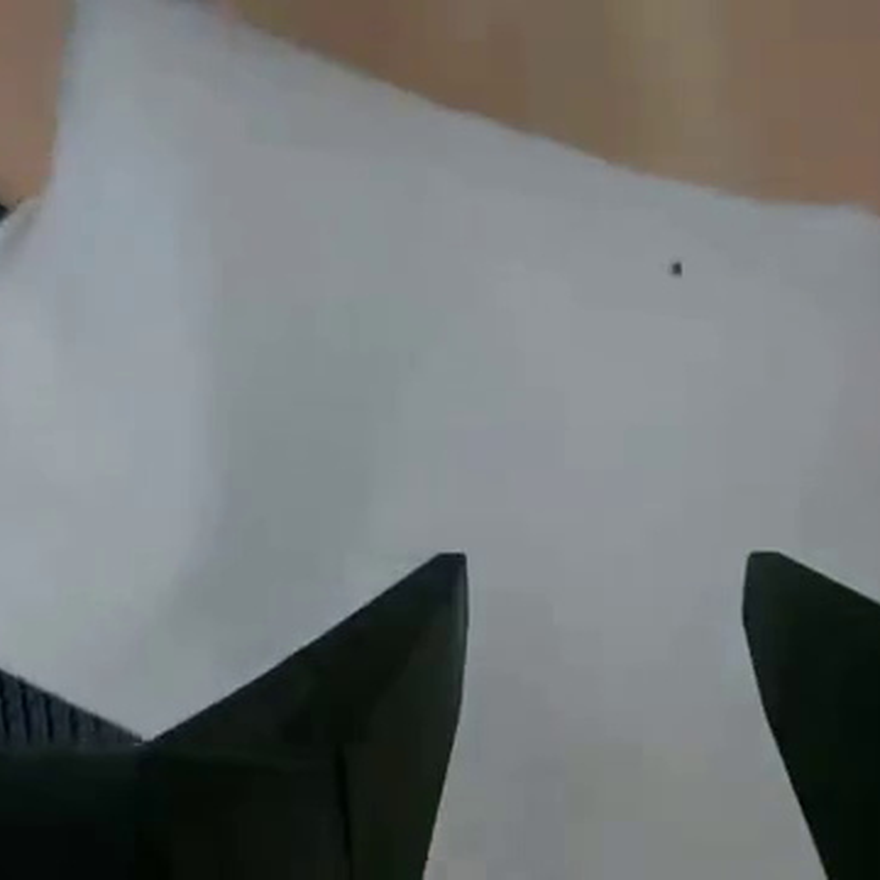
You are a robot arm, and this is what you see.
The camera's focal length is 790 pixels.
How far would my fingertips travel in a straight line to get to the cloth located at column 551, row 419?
6.2 centimeters
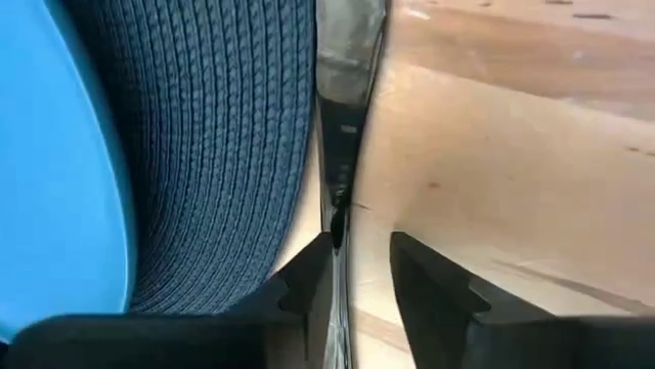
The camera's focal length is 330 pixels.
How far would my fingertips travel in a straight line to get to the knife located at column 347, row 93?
4.7 centimeters
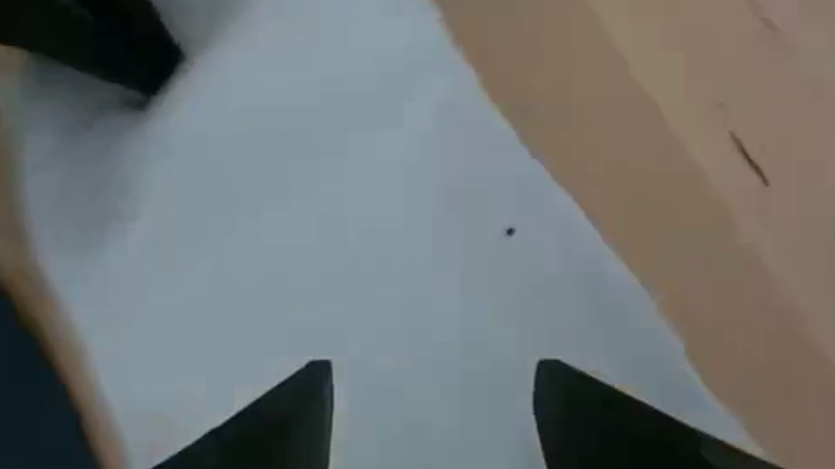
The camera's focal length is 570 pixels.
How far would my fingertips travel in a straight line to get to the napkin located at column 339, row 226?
7.5 centimeters
